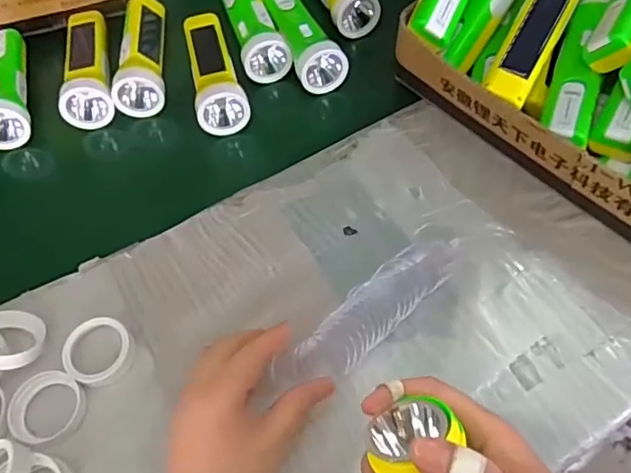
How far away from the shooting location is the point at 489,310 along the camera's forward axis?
44.4cm

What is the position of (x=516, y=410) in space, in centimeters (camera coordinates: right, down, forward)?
(14.5, 12.5, 40.3)

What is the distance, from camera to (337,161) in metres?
0.528

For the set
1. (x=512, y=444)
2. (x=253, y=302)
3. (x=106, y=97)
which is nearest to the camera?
(x=512, y=444)

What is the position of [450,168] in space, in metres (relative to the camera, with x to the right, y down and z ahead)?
(0.125, -0.063, 0.518)

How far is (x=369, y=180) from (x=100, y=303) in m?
0.256

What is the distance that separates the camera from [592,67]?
1.524ft

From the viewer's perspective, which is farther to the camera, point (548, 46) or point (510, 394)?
point (548, 46)

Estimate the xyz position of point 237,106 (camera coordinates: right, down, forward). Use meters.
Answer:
(-0.075, -0.125, 0.542)

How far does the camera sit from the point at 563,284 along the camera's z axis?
1.481 feet

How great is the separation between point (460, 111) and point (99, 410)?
0.399 metres

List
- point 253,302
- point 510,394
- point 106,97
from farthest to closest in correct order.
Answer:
point 106,97, point 253,302, point 510,394

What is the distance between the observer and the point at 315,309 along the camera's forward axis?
45.3 centimetres

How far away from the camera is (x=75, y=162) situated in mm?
597

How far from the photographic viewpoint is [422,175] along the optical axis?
1.685 feet

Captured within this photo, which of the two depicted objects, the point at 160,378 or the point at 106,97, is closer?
the point at 160,378

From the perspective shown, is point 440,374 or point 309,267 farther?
point 309,267

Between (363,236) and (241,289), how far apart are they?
11.4 cm

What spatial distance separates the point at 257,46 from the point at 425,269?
11.22 inches

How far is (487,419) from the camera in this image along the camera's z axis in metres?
0.310

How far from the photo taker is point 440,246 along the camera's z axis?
0.475m

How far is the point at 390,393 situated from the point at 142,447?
0.205 metres

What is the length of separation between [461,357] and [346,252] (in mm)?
127
